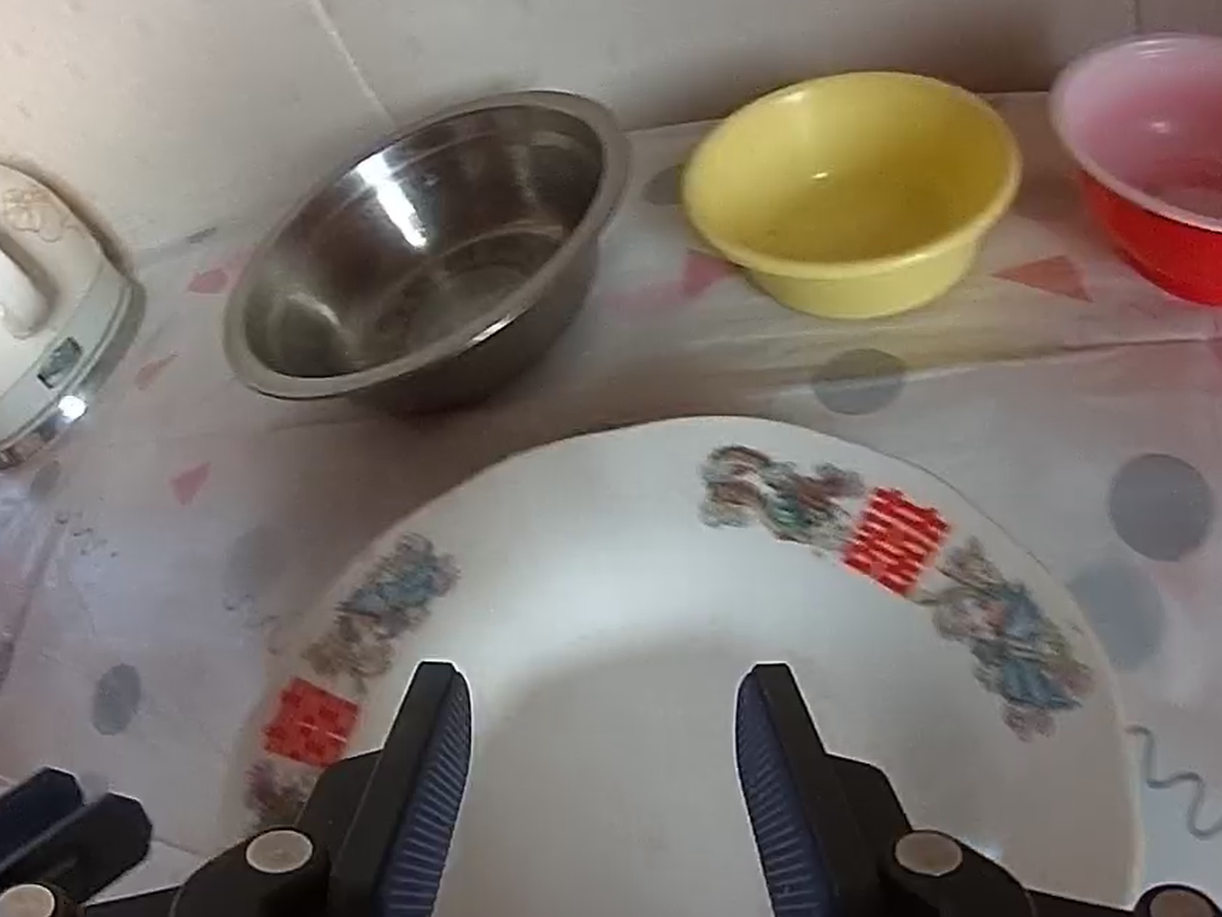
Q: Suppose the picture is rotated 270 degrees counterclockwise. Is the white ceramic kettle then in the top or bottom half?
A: Top
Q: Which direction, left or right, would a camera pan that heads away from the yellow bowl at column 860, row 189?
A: Left
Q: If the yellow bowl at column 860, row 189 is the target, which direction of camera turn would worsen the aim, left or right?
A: Left
